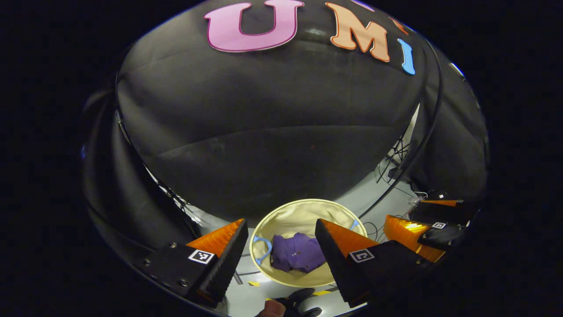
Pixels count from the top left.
The real-world distance between point (392,124) and point (219,163) is approximately 752 mm.
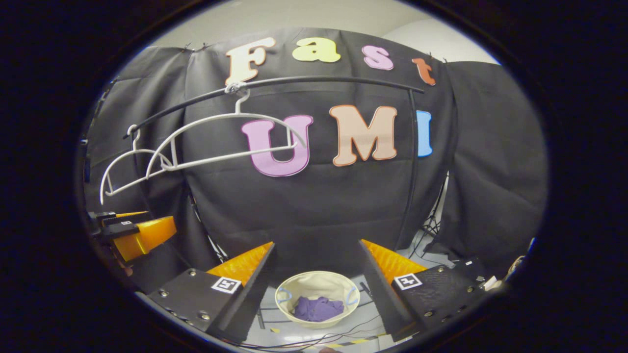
The real-world distance between point (353,266) and point (327,250) is approximately 303 mm.
